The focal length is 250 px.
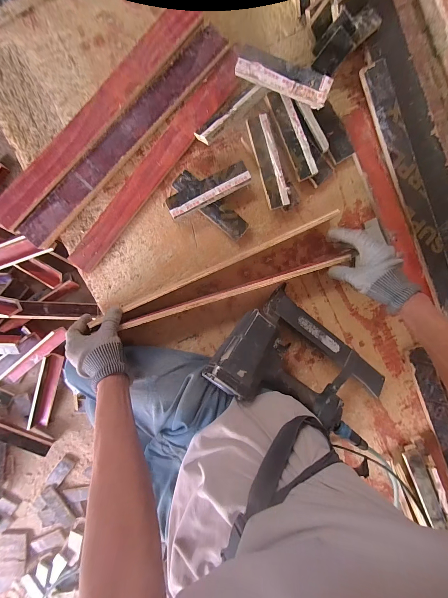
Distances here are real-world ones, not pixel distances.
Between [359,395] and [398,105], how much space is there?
0.581 m

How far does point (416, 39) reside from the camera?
476mm

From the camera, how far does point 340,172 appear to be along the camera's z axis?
1.653 feet

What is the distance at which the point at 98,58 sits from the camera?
458 mm

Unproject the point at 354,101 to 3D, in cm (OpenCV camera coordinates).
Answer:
(24.8, -37.5, 48.1)

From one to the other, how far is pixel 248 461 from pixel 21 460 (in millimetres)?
1383

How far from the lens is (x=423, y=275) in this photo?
0.524 metres

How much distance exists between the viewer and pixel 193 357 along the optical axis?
1.657ft

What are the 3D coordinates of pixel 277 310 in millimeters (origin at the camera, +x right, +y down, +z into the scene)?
(102, 22, 486)

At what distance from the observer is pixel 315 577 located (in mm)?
189

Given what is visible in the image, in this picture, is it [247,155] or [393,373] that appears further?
[393,373]

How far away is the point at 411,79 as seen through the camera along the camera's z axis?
46.8 cm

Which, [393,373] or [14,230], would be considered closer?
[14,230]

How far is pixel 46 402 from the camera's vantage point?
1138 mm

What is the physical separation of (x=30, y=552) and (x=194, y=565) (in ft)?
4.963

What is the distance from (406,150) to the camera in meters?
0.476

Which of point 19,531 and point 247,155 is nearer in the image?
point 247,155

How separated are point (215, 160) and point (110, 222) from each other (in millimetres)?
237

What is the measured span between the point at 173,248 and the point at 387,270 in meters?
0.383

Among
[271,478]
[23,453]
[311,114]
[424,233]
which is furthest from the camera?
[23,453]

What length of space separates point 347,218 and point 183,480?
0.567 metres

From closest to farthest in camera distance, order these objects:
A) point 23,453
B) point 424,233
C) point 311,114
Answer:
point 311,114
point 424,233
point 23,453

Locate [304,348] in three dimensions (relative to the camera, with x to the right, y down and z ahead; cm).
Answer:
(17.6, 10.8, 55.2)
